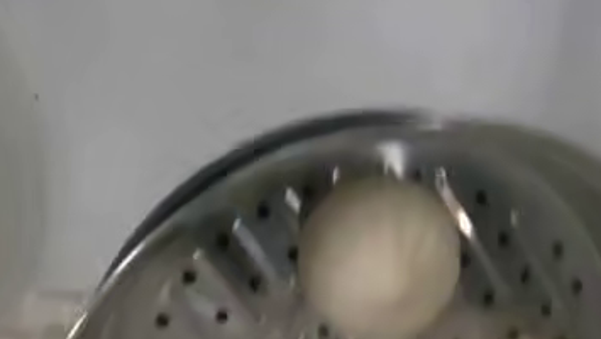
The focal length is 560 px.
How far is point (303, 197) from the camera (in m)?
0.26
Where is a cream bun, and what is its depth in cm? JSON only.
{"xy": [380, 256], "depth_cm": 22.7}
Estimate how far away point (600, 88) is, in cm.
45.1
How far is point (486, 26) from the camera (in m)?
0.42
